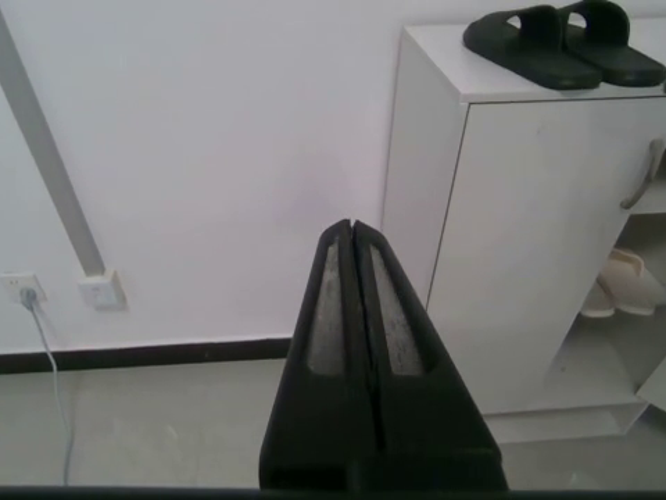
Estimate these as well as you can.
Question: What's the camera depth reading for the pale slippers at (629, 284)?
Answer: 30.4 inches

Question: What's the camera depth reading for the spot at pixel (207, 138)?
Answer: 26.8 inches

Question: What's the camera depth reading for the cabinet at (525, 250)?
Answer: 21.5 inches

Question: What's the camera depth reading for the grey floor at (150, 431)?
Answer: 34.6 inches

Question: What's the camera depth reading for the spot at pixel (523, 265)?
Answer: 22.2 inches

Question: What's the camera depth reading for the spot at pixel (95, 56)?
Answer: 23.4 inches

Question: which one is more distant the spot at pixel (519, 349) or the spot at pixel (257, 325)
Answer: the spot at pixel (257, 325)

